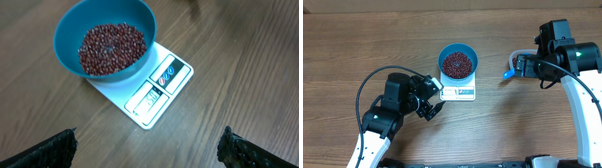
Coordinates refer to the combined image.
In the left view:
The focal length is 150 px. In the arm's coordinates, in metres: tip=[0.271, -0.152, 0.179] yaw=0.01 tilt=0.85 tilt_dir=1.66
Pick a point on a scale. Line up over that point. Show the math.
Scale: pixel (113, 92)
Going straight down, the gripper lands at: (158, 144)
Offset right in the picture ≈ -0.083 m
Offset up in the picture ≈ 0.091 m
Picture right, in the arm's axes = (cos(yaw), sin(yaw)) = (cos(0.01), sin(0.01)) = (1.000, 0.010)
Picture up, in the arm's axes = (-sin(yaw), cos(yaw)) = (-0.010, 1.000)
Move = offset right * picture right + offset up * picture up = -0.083 * (1.000, 0.010) + 0.091 * (-0.010, 1.000) = (-0.084, 0.090) m
New position = tip + move = (0.271, -0.152) + (-0.084, 0.090) = (0.187, -0.062) m
Length of the move = sqrt((-0.084)^2 + 0.090^2) = 0.123 m
Already lined up (within 0.02 m)? 0.123 >= 0.02, so no
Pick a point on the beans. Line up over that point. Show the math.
Beans: pixel (111, 47)
Going straight down, the gripper lands at: (158, 144)
Offset right in the picture ≈ -0.087 m
Offset up in the picture ≈ 0.173 m
Picture right, in the arm's axes = (cos(yaw), sin(yaw)) = (cos(0.01), sin(0.01)) = (1.000, 0.010)
Picture up, in the arm's axes = (-sin(yaw), cos(yaw)) = (-0.010, 1.000)
Move = offset right * picture right + offset up * picture up = -0.087 * (1.000, 0.010) + 0.173 * (-0.010, 1.000) = (-0.089, 0.172) m
New position = tip + move = (0.271, -0.152) + (-0.089, 0.172) = (0.182, 0.020) m
Length of the move = sqrt((-0.089)^2 + 0.172^2) = 0.194 m
Already lined up (within 0.02 m)? 0.194 >= 0.02, so no
